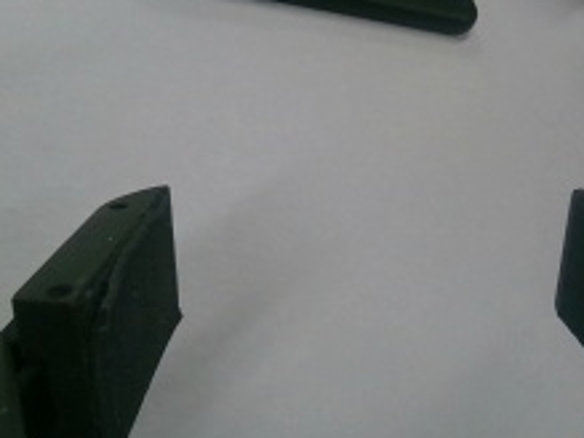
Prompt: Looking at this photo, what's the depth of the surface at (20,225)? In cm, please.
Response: 14.5 cm

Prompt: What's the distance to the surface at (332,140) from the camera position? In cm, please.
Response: 19.9 cm

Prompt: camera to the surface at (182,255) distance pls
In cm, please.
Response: 15.8 cm

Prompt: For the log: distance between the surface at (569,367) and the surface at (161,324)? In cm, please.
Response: 15.6 cm

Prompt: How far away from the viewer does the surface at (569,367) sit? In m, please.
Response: 0.193 m

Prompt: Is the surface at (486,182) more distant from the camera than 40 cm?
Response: No

